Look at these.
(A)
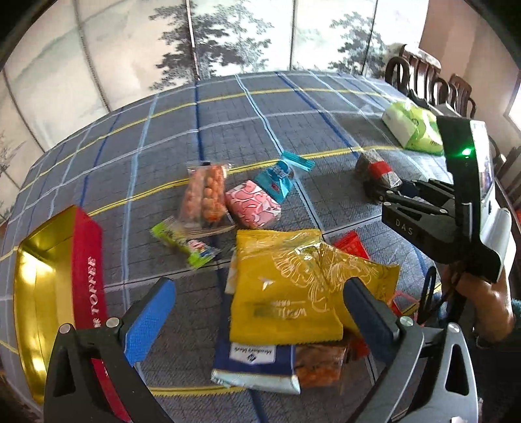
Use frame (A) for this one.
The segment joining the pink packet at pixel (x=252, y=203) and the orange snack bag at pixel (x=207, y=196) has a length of 5 centimetres.
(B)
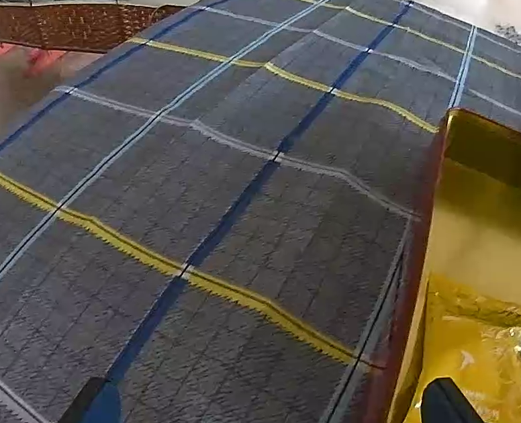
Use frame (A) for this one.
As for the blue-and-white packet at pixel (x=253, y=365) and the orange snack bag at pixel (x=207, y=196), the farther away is the orange snack bag.
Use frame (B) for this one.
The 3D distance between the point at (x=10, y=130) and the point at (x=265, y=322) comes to 27 centimetres.
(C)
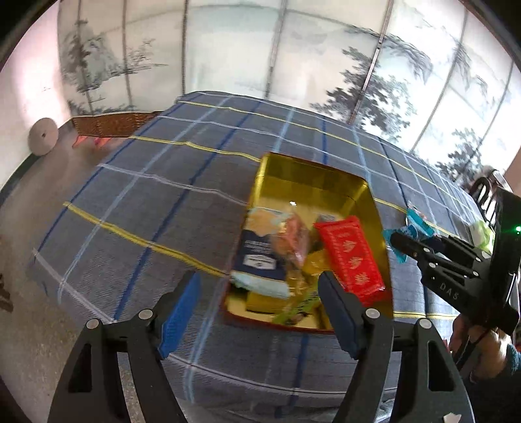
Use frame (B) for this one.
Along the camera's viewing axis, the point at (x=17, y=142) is 30 centimetres out.
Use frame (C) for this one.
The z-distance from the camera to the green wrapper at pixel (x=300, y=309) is 17 centimetres.
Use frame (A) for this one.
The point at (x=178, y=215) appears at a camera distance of 18 centimetres.
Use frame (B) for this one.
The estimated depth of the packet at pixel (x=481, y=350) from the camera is 17 centimetres.
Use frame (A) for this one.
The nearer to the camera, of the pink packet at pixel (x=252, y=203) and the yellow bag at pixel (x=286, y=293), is the yellow bag.
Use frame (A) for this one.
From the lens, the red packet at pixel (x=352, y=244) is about 17 centimetres away.
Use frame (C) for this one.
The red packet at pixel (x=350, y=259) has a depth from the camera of 19 centimetres.
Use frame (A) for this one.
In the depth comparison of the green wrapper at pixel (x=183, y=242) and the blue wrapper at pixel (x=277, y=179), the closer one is the green wrapper.
